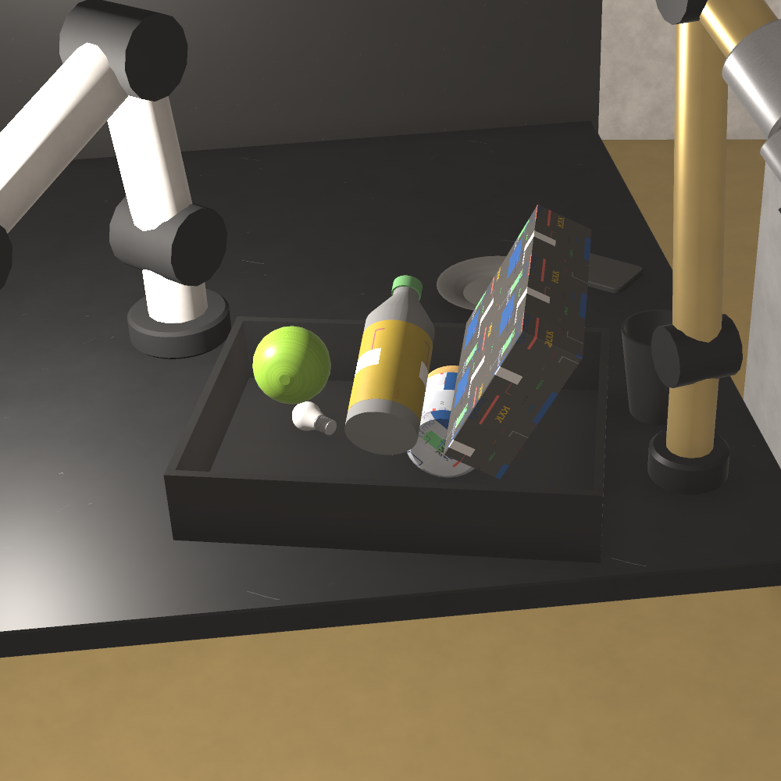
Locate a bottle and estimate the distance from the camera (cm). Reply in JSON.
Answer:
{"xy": [391, 372], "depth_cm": 142.9}

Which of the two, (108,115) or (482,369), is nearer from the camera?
(482,369)

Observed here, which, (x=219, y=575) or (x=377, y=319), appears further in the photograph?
(x=377, y=319)

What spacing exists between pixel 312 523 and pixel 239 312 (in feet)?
1.56

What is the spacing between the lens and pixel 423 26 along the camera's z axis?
2172 mm

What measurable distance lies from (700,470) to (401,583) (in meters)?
0.31

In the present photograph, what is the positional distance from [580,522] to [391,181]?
0.88m

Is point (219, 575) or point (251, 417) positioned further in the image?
point (251, 417)

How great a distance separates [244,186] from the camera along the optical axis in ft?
6.96

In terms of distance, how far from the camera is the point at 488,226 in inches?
77.87

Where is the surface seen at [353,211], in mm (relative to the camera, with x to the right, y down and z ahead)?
(-50, -240, 2036)

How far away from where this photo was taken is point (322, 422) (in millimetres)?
1553

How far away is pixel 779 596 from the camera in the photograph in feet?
8.00

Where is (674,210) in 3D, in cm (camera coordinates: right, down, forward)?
(25.2, -16.0, 134.9)

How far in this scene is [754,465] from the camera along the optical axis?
4.907 feet

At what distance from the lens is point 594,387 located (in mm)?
1619

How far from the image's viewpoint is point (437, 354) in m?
1.62

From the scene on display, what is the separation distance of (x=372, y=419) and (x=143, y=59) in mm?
442
